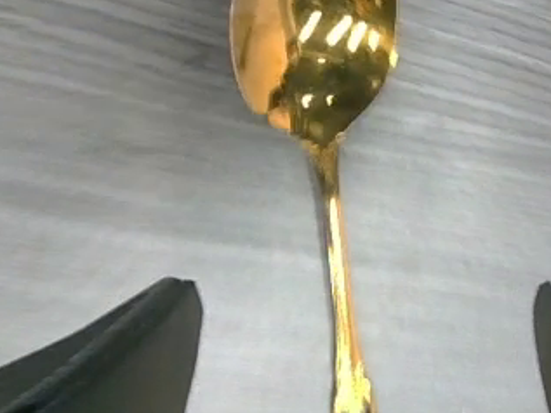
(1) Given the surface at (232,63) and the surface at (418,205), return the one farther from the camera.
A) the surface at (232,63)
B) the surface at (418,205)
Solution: B
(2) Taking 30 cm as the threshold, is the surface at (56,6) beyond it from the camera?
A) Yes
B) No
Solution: B
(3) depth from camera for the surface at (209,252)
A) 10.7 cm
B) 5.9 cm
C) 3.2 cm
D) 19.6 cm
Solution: D
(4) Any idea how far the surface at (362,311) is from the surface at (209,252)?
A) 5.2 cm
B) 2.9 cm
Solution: A
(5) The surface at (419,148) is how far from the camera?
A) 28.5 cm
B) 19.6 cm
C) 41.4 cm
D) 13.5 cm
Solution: B
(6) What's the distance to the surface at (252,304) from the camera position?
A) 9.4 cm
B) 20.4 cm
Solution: B
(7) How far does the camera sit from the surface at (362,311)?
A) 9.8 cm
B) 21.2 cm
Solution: B
